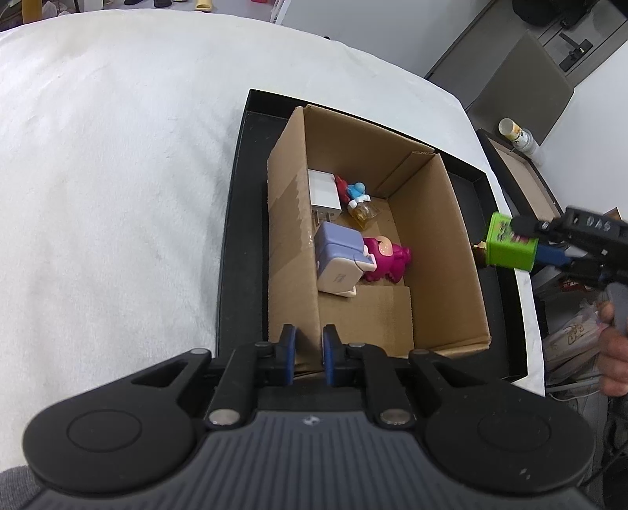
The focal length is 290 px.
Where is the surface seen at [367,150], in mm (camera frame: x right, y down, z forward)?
(54, -107, 258)

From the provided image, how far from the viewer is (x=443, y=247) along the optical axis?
249 mm

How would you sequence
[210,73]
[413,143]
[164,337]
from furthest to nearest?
[210,73], [413,143], [164,337]

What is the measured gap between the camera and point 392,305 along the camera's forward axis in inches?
10.72

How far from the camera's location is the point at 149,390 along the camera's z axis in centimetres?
6.2

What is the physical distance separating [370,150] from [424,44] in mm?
1553

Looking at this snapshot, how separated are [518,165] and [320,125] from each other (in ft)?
2.85

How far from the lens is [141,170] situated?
24.1cm

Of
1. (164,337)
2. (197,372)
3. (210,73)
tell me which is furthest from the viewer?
(210,73)

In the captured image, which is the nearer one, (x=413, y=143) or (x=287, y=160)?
(x=287, y=160)

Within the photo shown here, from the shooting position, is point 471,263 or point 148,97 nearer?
point 471,263

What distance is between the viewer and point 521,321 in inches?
13.44

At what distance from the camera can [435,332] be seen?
248 mm

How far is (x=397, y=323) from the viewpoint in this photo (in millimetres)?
269

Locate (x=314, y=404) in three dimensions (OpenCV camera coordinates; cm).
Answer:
(0.4, 11.1, 21.4)

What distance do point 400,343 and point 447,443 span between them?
0.23 meters

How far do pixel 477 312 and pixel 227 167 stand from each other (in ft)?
0.88

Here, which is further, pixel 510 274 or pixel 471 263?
pixel 510 274

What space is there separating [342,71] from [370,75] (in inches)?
2.76

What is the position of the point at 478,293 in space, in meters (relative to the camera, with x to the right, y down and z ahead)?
(0.137, 0.023, 0.209)

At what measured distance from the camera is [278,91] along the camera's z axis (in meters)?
0.36

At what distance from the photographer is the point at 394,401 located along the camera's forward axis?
0.06 m

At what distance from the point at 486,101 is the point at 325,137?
747mm
